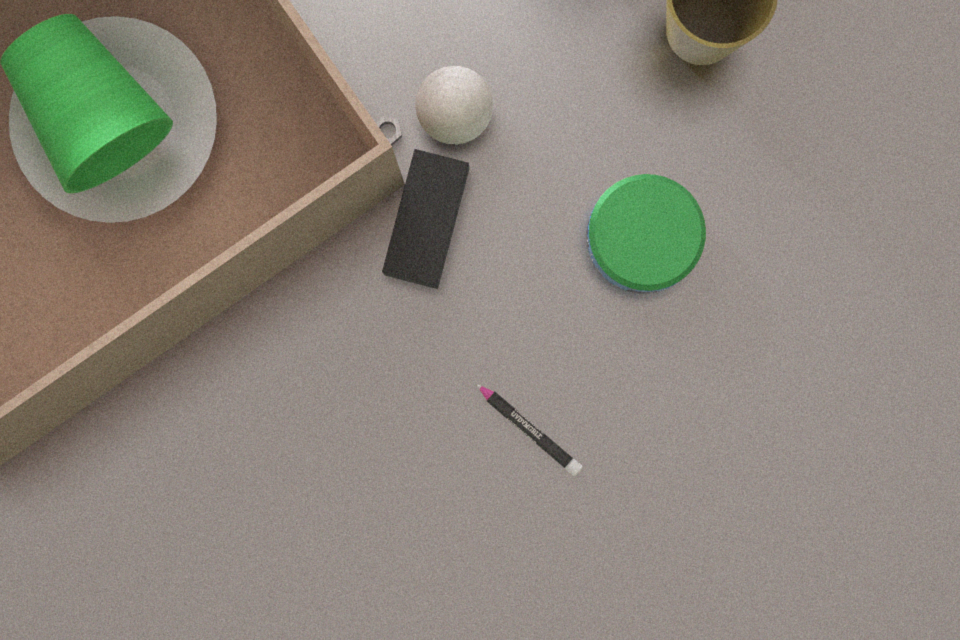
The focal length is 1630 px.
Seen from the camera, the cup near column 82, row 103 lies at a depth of 112.3 cm.
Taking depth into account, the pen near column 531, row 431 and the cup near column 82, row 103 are 39.4 cm apart.
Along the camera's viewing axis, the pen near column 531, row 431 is 119.1 cm out.
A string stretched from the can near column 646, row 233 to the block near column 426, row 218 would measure 15.9 cm.
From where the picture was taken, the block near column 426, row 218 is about 117.9 cm away.
